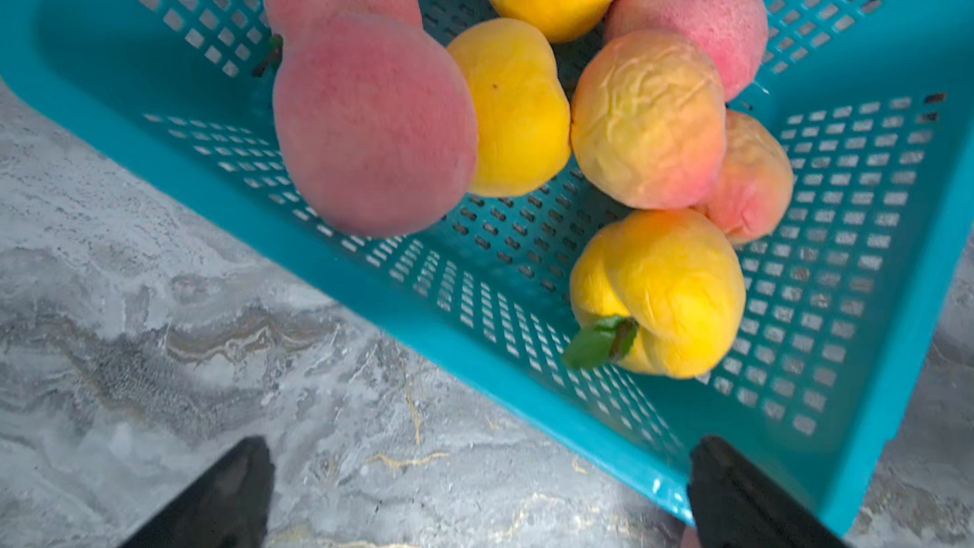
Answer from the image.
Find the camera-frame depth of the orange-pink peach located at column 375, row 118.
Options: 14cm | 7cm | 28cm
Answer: 14cm
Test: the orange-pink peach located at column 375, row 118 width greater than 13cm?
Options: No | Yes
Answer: No
